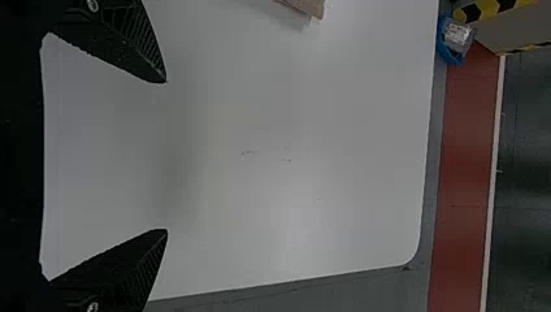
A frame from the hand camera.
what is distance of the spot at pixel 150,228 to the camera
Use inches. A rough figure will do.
about 9 in
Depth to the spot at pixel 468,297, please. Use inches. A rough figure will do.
about 90 in
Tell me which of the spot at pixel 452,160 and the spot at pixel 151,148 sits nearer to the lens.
the spot at pixel 151,148
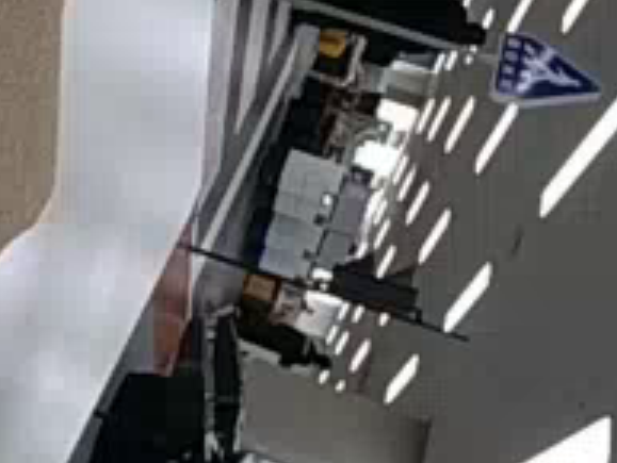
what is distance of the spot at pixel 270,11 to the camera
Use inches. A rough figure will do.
about 217 in
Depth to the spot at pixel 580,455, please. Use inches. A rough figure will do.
about 164 in
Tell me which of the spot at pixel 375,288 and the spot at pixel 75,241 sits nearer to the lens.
the spot at pixel 75,241
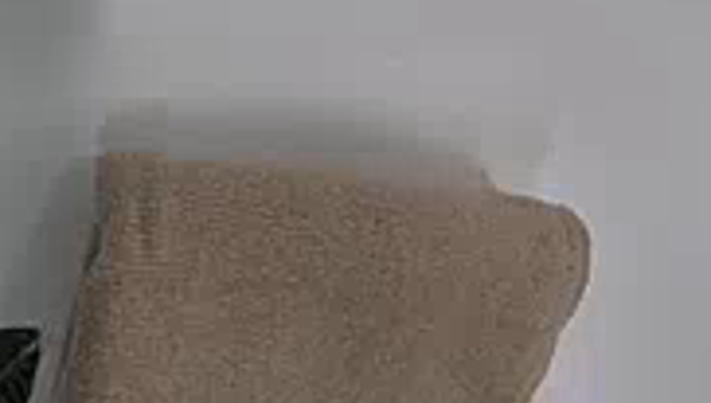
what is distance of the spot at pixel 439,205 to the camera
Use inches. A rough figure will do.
about 11 in
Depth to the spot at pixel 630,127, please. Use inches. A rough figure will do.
about 15 in
